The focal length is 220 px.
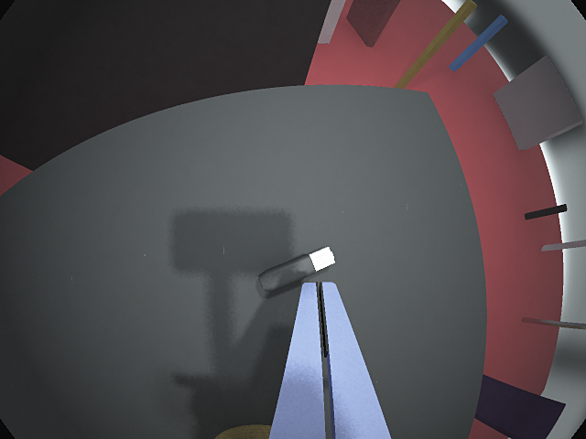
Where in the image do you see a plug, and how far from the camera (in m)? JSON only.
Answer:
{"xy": [296, 269], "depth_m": 0.137}

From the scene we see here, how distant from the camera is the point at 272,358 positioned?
139 mm

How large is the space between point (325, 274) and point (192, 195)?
0.112 metres

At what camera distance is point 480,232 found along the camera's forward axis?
118.7 centimetres

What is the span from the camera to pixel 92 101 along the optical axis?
0.368 m

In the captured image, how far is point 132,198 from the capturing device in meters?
0.140

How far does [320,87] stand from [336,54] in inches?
58.74

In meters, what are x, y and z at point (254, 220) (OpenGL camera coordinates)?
(-0.027, -0.001, -0.152)

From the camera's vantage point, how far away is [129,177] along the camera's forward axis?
14.2cm

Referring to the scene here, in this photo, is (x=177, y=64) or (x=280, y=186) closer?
(x=280, y=186)

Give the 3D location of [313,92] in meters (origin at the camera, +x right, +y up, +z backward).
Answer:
(0.019, 0.115, -0.177)

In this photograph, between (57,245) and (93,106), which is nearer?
(57,245)

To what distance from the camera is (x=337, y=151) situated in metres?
0.170

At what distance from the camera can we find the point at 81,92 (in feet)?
1.052

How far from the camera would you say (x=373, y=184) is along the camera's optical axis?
0.561 feet

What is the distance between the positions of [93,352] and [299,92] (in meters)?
0.301

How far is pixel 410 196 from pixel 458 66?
8.275 ft
